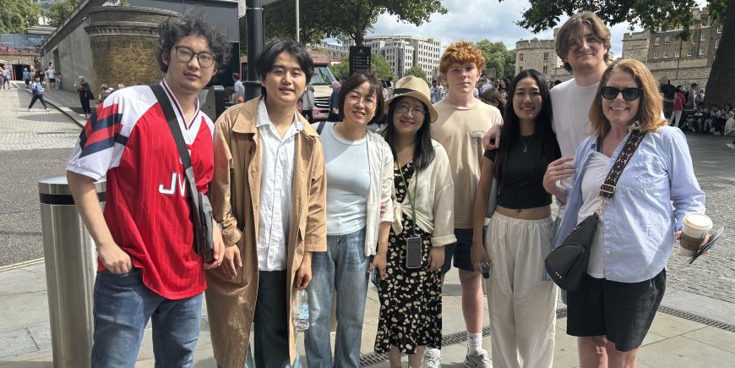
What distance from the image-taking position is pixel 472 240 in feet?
11.2

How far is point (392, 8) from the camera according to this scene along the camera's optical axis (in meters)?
36.9

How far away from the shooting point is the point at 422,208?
10.4 feet

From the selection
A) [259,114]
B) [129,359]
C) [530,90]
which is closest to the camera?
[129,359]

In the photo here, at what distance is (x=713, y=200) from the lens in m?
9.02

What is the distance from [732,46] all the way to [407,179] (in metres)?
23.2

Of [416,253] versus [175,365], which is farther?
[416,253]

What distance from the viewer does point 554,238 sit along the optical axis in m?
3.06

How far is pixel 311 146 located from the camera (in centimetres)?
269

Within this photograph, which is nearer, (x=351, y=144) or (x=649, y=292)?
(x=649, y=292)

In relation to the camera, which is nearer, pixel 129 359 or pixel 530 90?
pixel 129 359

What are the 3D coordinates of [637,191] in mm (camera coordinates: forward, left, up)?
(2385, -1160, -33)

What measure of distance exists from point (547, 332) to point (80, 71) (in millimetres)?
31482

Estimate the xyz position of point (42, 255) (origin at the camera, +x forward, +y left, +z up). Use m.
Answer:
(5.98, 3.49, -0.77)

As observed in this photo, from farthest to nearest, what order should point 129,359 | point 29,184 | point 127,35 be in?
1. point 127,35
2. point 29,184
3. point 129,359

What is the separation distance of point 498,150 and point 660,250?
108cm

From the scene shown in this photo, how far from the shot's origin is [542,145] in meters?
3.15

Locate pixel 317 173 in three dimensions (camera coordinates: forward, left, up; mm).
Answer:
(2713, 245, 50)

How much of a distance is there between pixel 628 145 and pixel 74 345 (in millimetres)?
3117

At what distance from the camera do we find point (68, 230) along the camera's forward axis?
3.04 meters

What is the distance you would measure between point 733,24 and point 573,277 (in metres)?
23.5

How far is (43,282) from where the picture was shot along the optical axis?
5.07 metres

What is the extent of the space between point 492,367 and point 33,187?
8.77 metres
